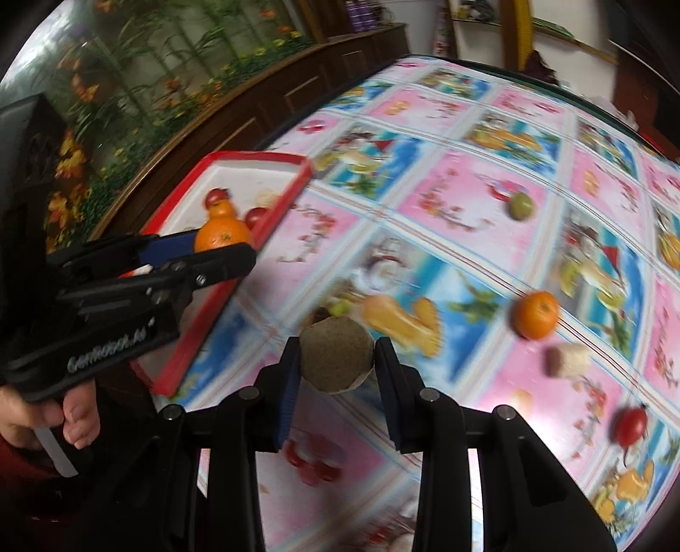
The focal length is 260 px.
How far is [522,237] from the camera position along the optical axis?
0.617ft

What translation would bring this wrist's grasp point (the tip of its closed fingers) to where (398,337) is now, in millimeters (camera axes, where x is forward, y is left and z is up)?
(56, -44, -5)

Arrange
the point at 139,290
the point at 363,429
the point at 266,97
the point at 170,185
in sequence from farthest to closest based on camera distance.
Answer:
1. the point at 266,97
2. the point at 170,185
3. the point at 363,429
4. the point at 139,290

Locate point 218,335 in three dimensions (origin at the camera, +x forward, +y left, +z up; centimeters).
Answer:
(23.2, 11.5, -5.4)

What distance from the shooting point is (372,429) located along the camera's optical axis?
158 mm

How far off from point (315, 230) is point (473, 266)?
0.500 ft

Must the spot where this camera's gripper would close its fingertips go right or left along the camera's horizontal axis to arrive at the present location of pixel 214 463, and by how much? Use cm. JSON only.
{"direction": "left", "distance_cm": 3.1}

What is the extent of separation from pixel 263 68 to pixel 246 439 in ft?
4.287

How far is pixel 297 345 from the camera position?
4.43 inches

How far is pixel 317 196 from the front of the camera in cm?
28.3

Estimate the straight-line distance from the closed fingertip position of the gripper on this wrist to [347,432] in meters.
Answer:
0.078

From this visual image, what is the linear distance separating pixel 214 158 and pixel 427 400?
42.7 cm

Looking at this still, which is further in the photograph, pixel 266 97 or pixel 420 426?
pixel 266 97

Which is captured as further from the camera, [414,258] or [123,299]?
[414,258]

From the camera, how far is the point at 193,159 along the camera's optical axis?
0.835 metres

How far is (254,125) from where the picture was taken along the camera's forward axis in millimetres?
958

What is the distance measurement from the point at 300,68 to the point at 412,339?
1315 mm

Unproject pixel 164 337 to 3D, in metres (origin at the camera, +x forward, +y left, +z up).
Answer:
(0.078, 0.062, -0.021)

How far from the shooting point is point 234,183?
33.2cm

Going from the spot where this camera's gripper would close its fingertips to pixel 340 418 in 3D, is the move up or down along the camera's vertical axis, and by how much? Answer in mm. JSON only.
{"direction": "down", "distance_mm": 62}

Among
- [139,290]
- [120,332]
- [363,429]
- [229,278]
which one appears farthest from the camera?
[363,429]

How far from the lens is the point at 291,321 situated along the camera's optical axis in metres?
0.218

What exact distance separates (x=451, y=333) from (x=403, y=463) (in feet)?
0.324

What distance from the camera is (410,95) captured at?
345 mm

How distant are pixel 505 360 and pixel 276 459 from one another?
0.604 feet

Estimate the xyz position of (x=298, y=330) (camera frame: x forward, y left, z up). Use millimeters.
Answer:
(211, 32, -42)

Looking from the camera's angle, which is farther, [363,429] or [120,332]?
[363,429]
